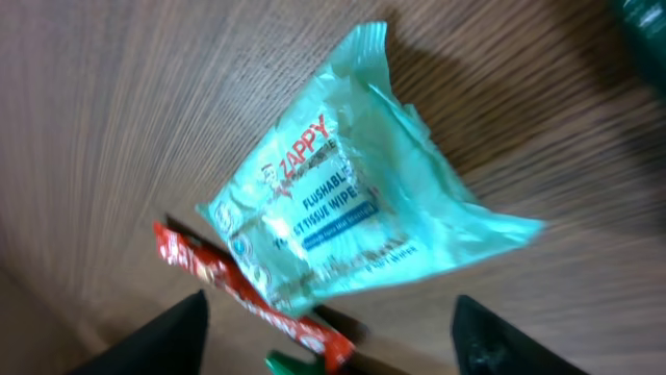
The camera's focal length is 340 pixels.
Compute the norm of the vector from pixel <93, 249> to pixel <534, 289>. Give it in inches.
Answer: approx. 15 inches
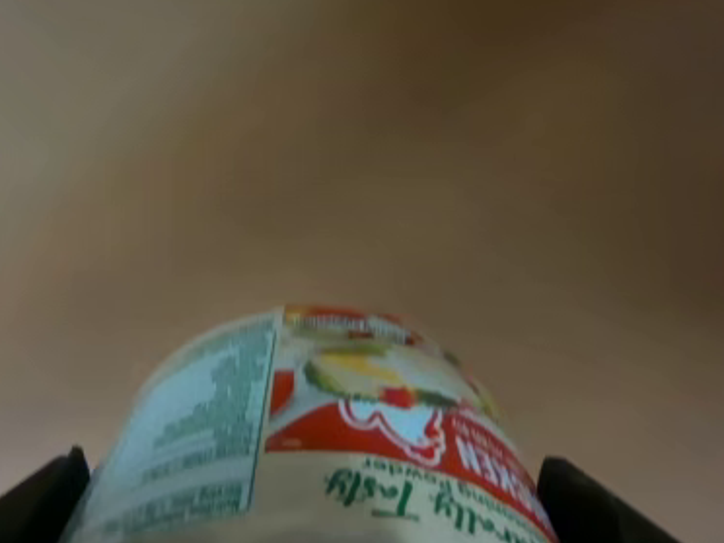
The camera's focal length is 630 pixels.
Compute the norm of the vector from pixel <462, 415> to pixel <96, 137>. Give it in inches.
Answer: approx. 15 inches
